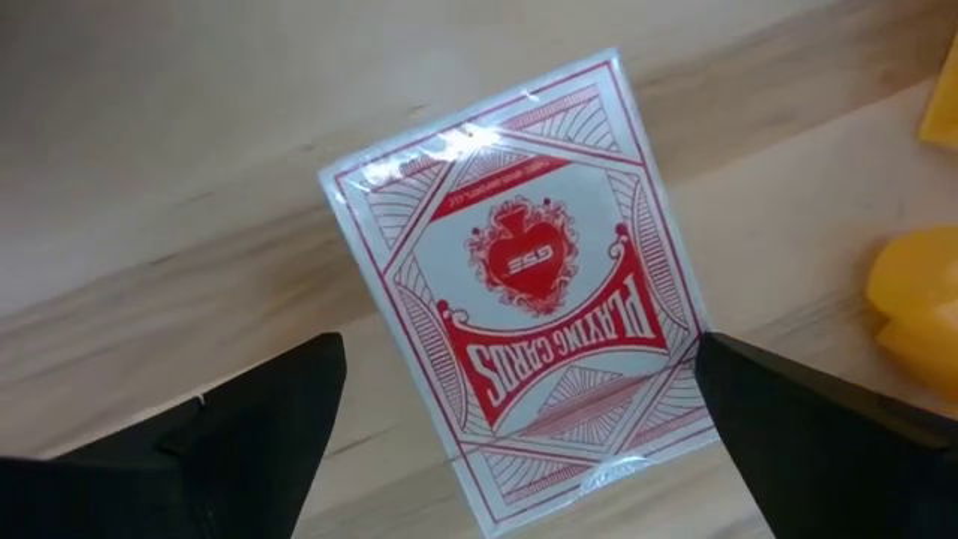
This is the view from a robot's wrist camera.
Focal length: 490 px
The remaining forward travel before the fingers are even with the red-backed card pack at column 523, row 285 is 15 mm.
